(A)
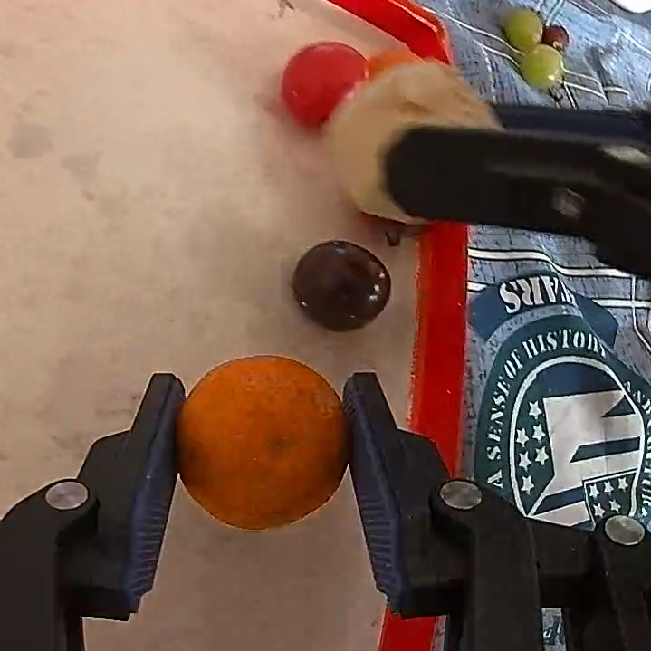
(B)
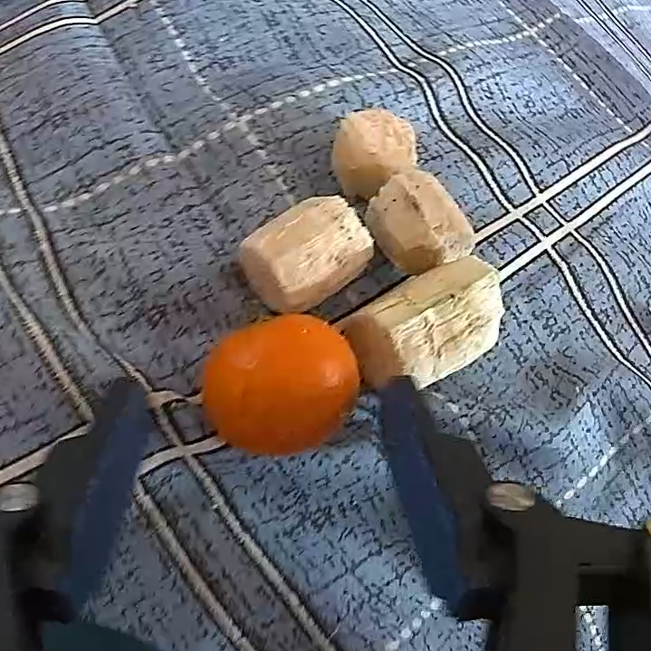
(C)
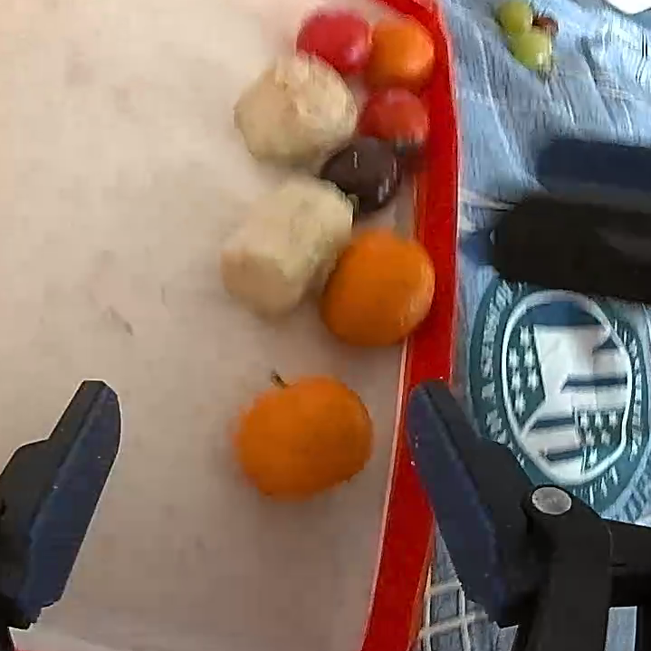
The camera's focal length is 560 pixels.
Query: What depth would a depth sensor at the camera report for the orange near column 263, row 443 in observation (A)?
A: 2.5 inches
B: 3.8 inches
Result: B
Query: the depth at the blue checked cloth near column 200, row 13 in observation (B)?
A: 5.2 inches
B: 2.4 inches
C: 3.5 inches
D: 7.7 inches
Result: D
